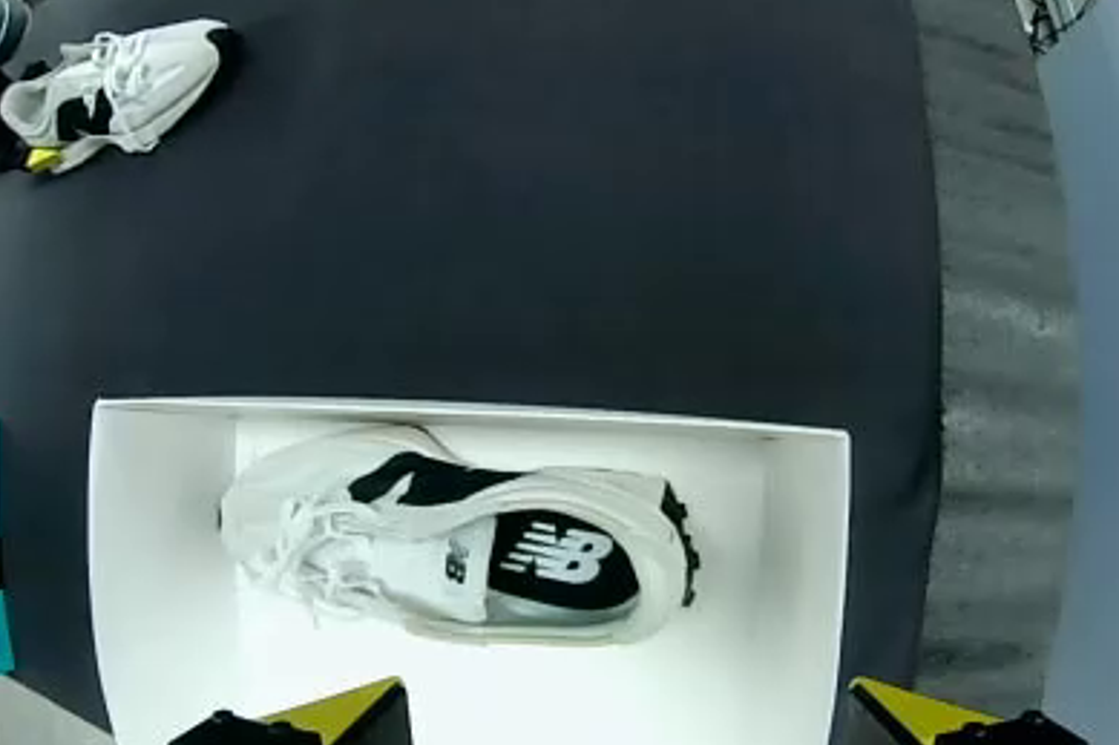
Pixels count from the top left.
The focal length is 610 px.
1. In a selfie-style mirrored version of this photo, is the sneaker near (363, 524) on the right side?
yes
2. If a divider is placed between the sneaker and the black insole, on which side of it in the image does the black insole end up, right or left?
right
